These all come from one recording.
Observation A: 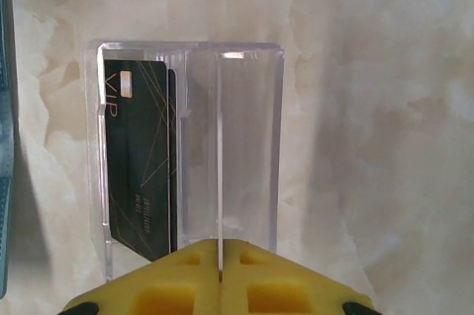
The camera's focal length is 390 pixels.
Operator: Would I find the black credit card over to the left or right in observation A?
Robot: left
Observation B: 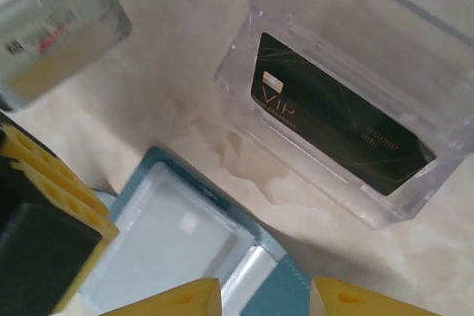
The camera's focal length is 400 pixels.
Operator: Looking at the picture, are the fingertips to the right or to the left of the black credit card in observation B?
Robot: left
